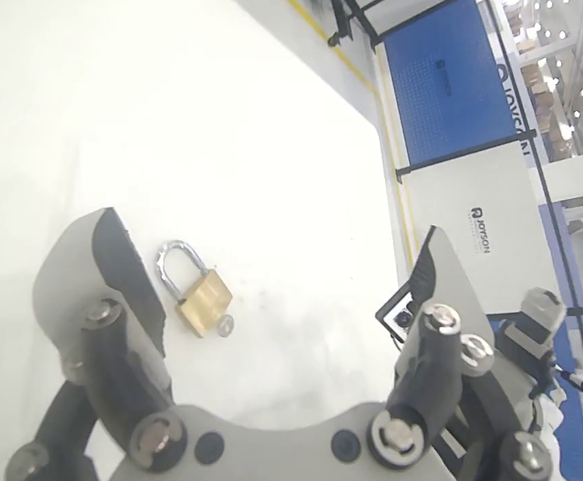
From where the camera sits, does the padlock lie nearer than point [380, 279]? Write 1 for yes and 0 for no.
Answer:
1
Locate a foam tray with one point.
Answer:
Not visible.
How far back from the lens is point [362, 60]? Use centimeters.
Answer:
Roughly 292.8 centimetres.
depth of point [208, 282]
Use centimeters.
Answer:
Roughly 27.5 centimetres.
